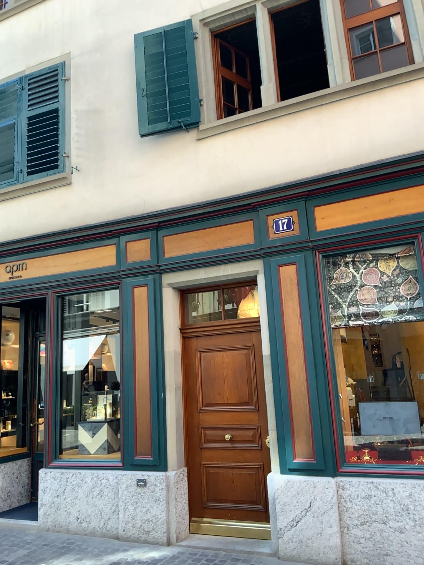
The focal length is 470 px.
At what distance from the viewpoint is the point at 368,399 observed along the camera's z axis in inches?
183

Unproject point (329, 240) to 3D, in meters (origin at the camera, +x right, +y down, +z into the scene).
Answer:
(1.13, -0.39, 4.60)

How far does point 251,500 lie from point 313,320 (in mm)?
1980

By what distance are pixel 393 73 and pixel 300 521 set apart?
4278 mm

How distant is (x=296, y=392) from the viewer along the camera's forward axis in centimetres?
449

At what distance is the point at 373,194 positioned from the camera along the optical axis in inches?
175

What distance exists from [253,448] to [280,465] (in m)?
0.52

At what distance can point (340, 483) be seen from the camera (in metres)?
4.17

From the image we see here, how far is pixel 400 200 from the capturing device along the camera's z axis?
435cm

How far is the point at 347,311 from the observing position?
180 inches

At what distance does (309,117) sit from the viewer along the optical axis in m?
4.86

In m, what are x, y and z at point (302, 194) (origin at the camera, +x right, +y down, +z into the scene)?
(0.90, -0.87, 4.72)

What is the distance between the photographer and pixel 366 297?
178 inches

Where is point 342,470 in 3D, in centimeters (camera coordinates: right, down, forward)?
(115, 169, 420)

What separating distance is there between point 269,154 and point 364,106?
1.03 metres

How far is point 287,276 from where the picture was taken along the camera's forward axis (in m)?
4.69
